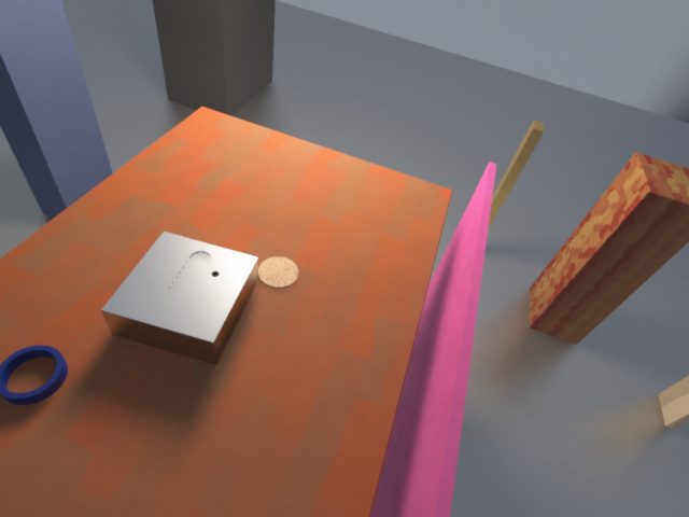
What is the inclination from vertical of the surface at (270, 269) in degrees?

90

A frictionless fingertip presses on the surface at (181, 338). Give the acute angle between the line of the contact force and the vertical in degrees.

89

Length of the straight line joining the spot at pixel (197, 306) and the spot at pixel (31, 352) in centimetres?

27.8

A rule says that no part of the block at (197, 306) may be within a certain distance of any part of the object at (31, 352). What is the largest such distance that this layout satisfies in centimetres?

8.0

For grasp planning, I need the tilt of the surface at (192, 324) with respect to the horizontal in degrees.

0

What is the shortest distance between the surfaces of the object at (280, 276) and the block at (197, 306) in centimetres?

0.8

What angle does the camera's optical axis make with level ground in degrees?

47

